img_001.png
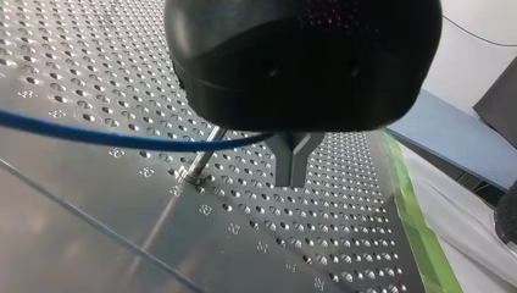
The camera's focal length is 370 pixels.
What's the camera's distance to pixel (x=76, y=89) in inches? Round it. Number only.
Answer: 10
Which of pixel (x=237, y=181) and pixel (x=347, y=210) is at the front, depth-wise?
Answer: pixel (x=237, y=181)
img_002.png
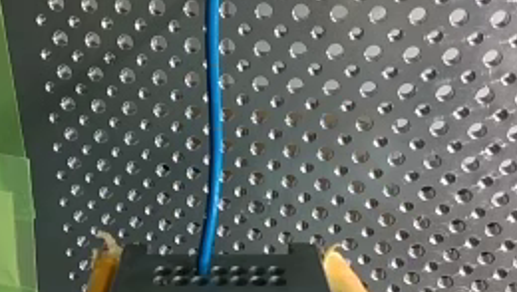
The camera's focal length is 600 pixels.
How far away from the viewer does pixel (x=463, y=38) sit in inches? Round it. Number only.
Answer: 13
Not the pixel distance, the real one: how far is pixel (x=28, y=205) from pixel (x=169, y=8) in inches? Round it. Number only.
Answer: 7
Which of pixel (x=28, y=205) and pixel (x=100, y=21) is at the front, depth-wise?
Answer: pixel (x=100, y=21)
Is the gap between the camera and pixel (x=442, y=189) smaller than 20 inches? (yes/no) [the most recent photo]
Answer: Yes
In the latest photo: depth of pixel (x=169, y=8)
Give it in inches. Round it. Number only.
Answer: 13
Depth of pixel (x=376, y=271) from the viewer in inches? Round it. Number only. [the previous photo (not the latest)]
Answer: 11
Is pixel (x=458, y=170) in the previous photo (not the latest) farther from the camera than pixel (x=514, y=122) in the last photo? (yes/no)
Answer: Yes
